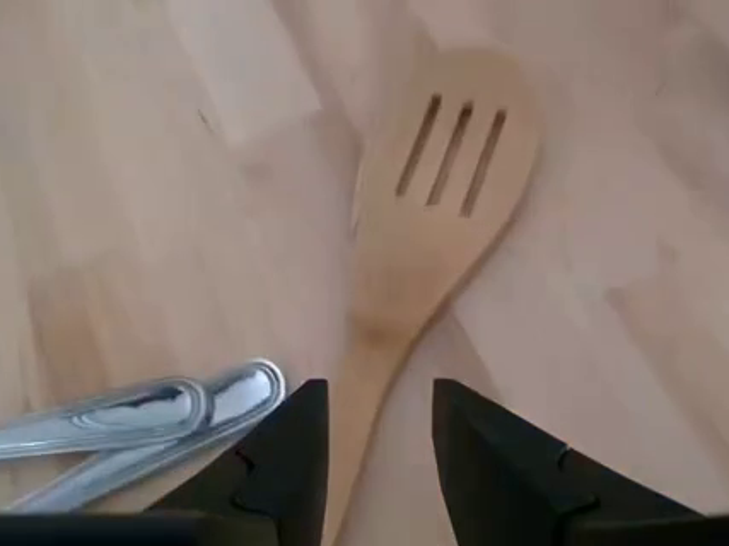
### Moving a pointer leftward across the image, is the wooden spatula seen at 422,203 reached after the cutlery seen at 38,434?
no

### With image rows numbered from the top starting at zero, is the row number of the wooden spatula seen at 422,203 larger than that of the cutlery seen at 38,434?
no

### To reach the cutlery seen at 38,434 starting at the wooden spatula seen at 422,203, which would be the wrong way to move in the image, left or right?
right

